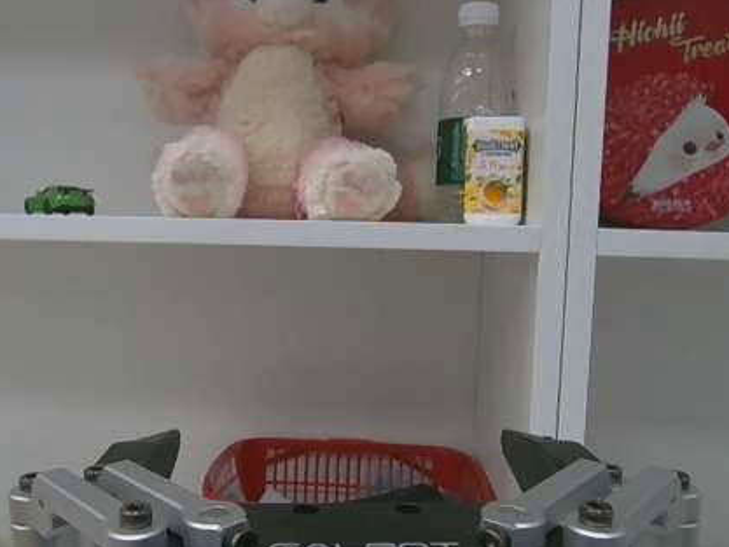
1. How far does the camera sit from the surface at (598, 285)? No need to be exact. Answer in a sentence.
The surface at (598, 285) sits about 72 centimetres away.
2. What depth does the camera see the surface at (645, 294) at? No need to be exact. Answer in a sentence.
I'd estimate 72 centimetres.
3. How much further from the lens than the surface at (387, 90) is the surface at (278, 256)? No need to be exact. Tell me briefly.
Just about 12 centimetres.
4. Check whether the distance from the camera to the surface at (28, 297) is below 130 centimetres.
yes
